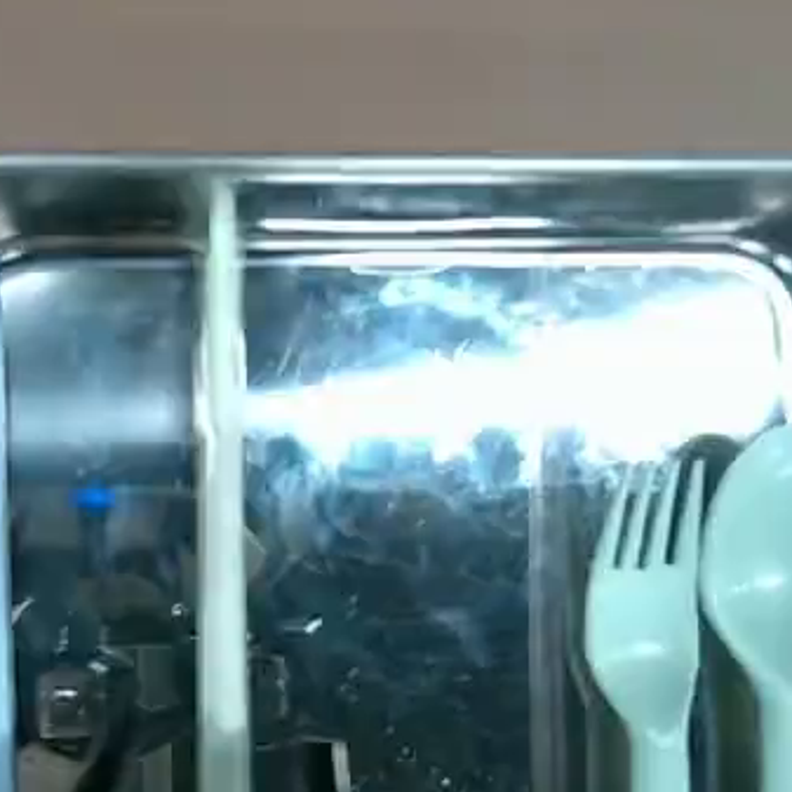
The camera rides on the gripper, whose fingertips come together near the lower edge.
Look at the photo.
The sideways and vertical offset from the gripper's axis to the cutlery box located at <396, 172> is 31 millimetres to the right and 107 millimetres up.
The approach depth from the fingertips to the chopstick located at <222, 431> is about 26 millimetres.
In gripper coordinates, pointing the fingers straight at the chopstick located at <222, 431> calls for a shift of 1 millimetre to the left and 60 millimetres up.
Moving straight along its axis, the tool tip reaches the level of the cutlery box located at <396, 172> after 27 millimetres.
